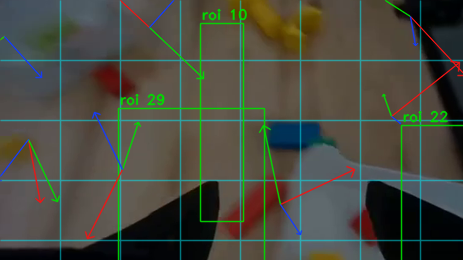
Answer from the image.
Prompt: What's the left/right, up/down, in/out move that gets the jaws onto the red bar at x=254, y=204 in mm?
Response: It needs 28mm left, 100mm down and 157mm forward.

